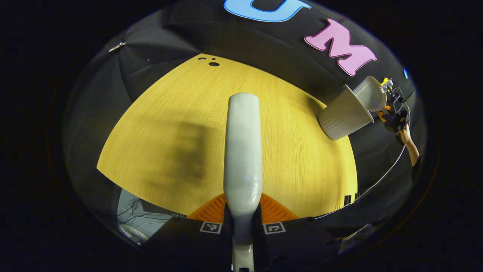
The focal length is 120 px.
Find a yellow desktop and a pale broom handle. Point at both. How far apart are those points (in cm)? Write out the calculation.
Yellow desktop: pixel (294, 151), depth ≈ 36.5 cm
Pale broom handle: pixel (242, 151), depth ≈ 11.2 cm
Difference in the image plane ≈ 17.6 cm
Depth difference = 36.5 - 11.2 = 25.3 cm
Total distance = √(difference in the image plane² + depth difference²) = √(17.6² + 25.3²) = 30.8 cm
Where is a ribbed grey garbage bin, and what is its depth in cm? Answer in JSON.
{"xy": [341, 117], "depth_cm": 40.0}
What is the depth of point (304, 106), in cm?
54.2
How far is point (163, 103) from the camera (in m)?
0.288
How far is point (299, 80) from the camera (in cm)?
57.3
